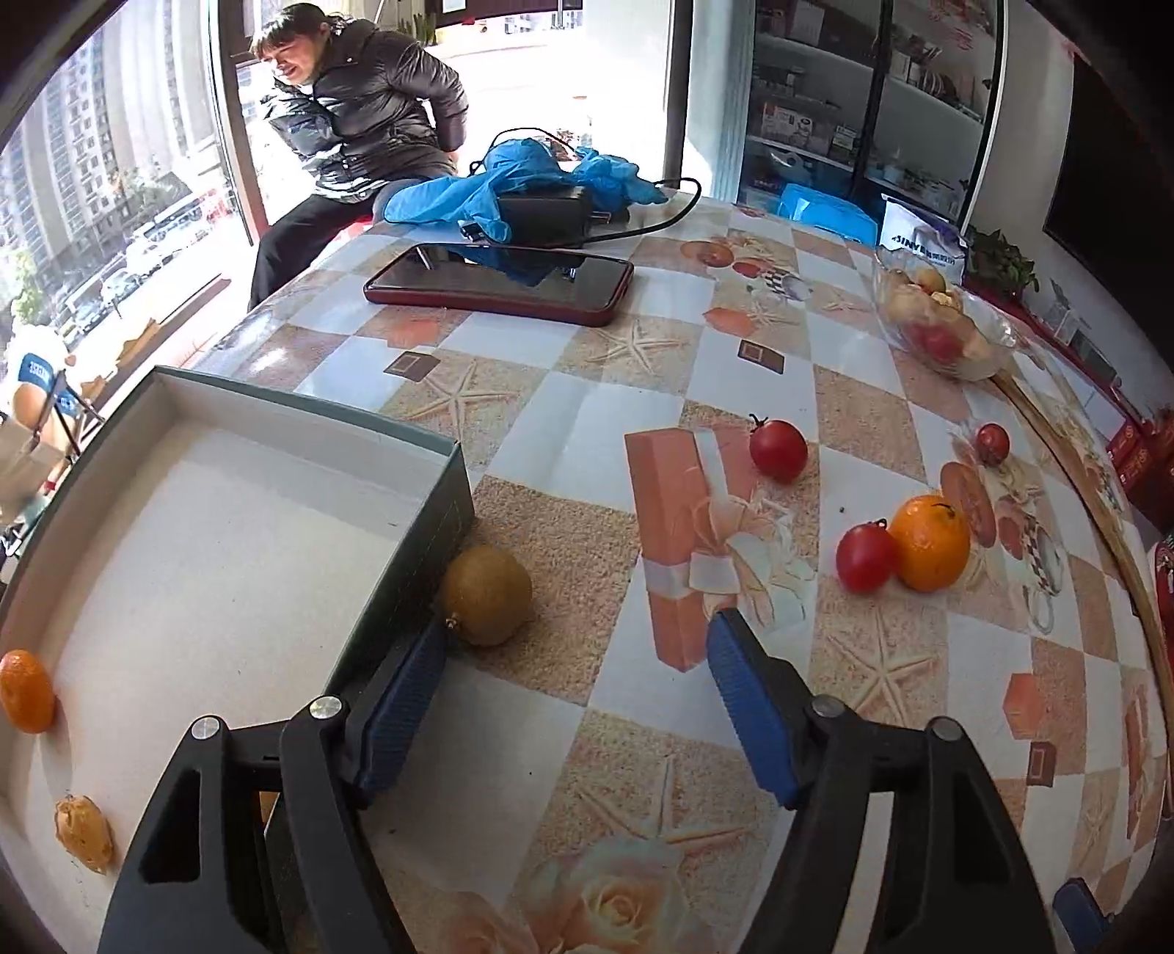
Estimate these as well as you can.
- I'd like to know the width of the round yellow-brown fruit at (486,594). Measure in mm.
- approximately 25 millimeters
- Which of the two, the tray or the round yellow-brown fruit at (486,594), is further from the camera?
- the tray
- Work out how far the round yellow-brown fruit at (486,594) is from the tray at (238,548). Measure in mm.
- approximately 107 millimeters
